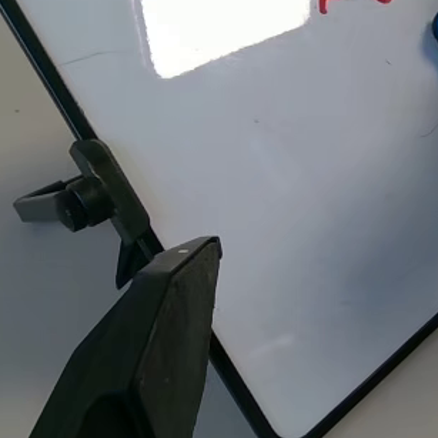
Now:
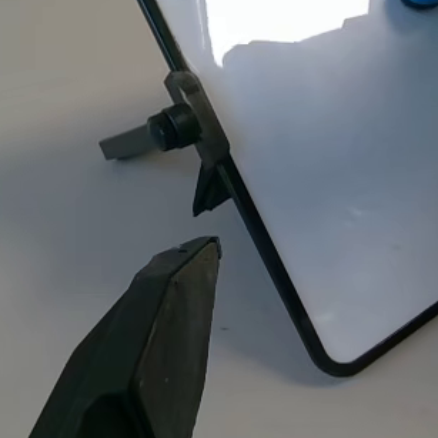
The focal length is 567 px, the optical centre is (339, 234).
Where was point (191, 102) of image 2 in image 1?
[101, 174]
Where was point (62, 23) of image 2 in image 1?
out of view
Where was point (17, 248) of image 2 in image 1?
out of view
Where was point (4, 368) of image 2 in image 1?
out of view
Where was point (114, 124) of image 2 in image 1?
[31, 177]
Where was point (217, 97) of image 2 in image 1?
[131, 164]
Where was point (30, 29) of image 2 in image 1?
out of view
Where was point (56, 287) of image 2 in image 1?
out of view
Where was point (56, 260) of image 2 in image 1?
out of view
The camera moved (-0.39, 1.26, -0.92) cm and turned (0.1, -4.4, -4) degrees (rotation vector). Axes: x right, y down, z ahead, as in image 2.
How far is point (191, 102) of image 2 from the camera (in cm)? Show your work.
In image 1: (101, 174)
Lens distortion: small
Corrected for the turn = (101, 174) rotated by (-0.1, 4.4, 4) degrees = (155, 162)
Disparity in y = 162 - 102 = 60 px
Pixels from centre = 162 - 234 = -72 px
Depth = (focal length * move down - pixels from centre * move ahead) / disparity = (567 * 1.26 - (-72) * (-0.92)) / 60 = (714.42 - 66.24) / 60 = 648.18 / 60 = 10.8 cm
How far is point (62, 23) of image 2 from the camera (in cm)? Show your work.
In image 1: out of view, so can't triangulate
Estimated depth: about 21.9 cm
